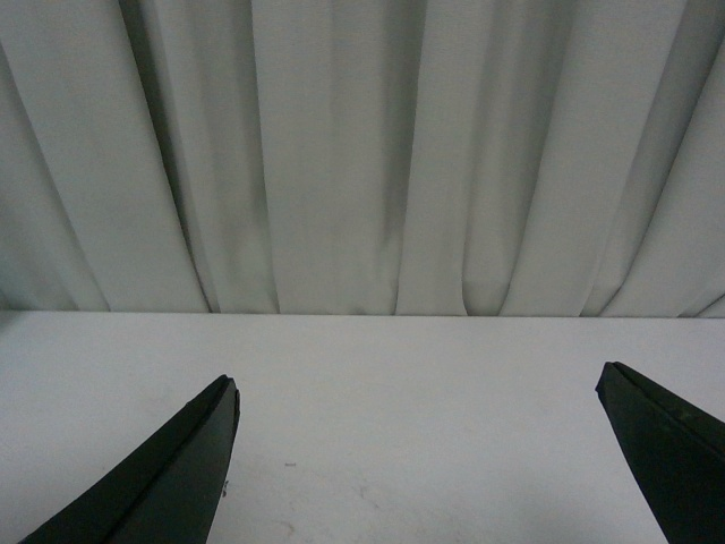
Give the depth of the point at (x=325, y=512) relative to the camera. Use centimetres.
Maybe 34.7 centimetres.

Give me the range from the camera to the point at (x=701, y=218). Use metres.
Somewhere near 0.456 metres.

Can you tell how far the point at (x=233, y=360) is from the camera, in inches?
The point at (x=233, y=360) sits about 19.7 inches away.

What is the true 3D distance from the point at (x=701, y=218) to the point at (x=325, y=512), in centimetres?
Close to 46.0 centimetres.

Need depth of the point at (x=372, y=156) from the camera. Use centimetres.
Close to 44.0 centimetres.

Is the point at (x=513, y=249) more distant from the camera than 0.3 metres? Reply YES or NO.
YES.

